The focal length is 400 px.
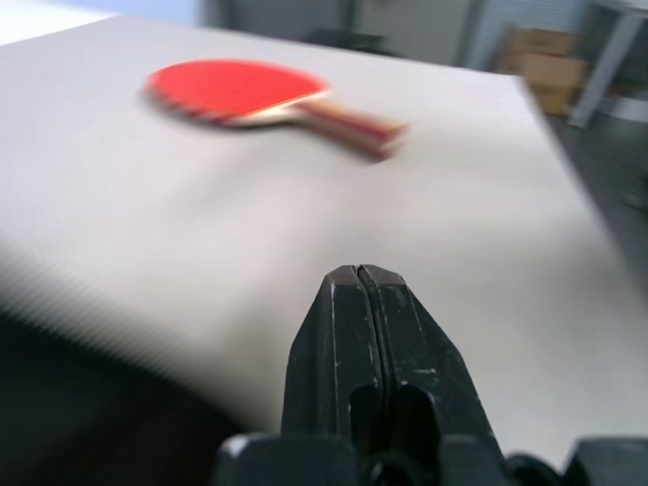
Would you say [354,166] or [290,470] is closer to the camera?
[290,470]

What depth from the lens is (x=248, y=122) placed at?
0.35 m

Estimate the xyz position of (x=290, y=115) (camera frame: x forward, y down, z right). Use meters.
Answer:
(0.365, -0.118, -0.031)

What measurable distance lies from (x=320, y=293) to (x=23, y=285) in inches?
7.53

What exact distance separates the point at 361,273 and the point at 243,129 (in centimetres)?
29.8

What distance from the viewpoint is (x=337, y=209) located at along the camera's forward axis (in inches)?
10.75

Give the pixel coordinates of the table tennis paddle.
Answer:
[230,89]

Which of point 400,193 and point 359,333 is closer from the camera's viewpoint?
point 359,333

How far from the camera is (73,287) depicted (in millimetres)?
200

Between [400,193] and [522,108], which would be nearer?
[400,193]

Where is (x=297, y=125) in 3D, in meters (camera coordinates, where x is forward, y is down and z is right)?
(0.365, -0.109, -0.025)

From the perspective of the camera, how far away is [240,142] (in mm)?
334

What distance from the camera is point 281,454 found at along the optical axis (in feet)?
0.17

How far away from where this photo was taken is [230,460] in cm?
5.1

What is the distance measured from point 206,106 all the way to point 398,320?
334 millimetres

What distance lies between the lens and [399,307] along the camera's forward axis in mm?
72

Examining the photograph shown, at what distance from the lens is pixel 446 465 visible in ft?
0.17

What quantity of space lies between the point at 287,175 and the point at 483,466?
267 mm
